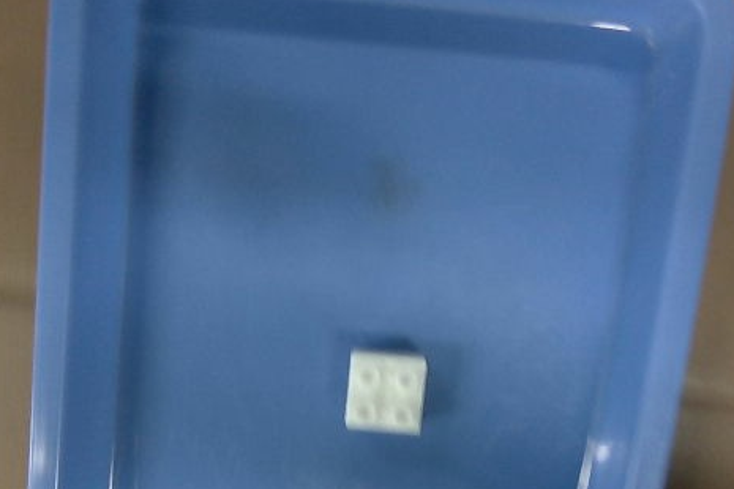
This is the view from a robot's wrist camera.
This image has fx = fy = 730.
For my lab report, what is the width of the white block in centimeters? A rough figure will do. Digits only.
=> 3
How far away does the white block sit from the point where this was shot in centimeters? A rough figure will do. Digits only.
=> 31
